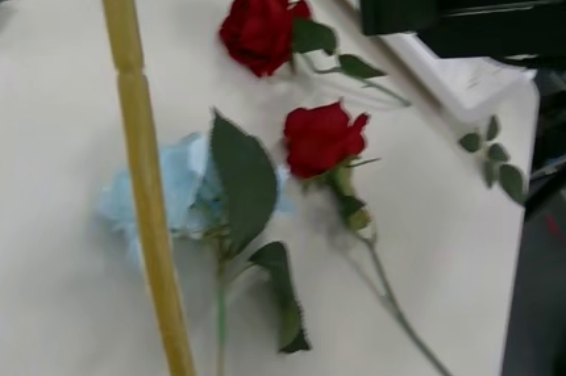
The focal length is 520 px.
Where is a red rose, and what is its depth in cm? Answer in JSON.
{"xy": [259, 30], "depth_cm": 48.5}
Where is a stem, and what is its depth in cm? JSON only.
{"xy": [371, 247], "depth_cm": 52.2}
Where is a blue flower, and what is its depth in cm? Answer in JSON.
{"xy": [191, 188], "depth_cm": 32.3}
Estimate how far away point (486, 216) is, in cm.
69.3
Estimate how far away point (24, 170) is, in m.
0.349
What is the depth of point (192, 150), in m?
0.318
